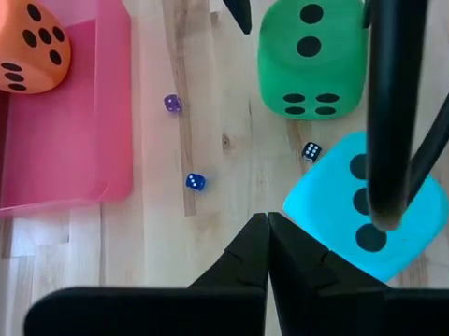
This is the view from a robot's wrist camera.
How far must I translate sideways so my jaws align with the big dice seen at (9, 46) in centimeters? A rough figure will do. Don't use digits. Twenty-four centimetres to the left
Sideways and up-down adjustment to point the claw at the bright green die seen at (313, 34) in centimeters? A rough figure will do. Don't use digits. Four centimetres to the right, seven centimetres up
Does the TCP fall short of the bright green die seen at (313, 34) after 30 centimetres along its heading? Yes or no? No
